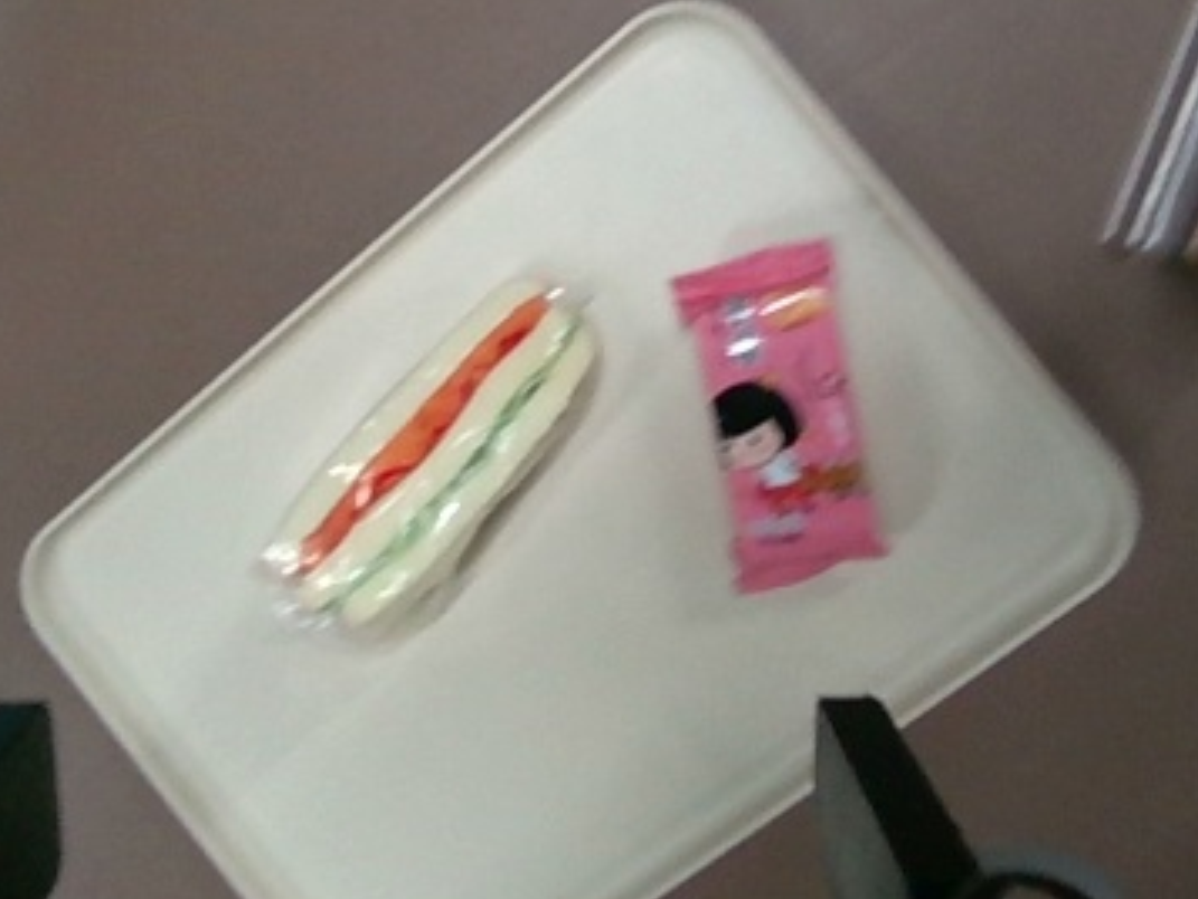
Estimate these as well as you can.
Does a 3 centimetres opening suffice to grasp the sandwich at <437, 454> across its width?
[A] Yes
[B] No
[B]

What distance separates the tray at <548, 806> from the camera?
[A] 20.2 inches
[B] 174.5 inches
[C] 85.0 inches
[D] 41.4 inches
[A]

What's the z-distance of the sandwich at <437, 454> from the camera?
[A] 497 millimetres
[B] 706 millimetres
[A]

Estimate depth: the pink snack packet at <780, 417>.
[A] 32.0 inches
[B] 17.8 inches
[B]

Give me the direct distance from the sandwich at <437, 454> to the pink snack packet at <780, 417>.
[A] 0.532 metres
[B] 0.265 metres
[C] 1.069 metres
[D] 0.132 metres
[D]

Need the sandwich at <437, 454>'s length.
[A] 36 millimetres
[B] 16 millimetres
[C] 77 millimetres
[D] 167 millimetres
[D]

